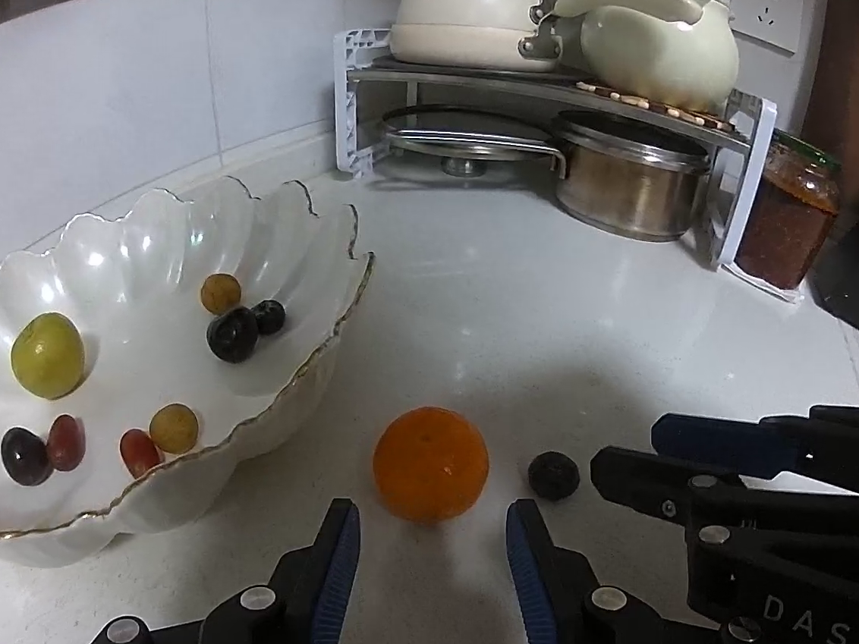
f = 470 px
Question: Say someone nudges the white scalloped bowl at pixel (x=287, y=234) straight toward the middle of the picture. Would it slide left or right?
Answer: Right.

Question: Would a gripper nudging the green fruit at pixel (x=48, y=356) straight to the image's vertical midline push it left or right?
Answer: Right.

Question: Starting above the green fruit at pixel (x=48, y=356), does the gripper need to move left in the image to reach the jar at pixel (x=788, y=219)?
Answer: No.

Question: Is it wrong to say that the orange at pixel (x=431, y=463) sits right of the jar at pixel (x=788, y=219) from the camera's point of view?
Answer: Yes.

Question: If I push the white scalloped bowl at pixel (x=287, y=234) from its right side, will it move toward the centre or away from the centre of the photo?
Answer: Away from the centre.

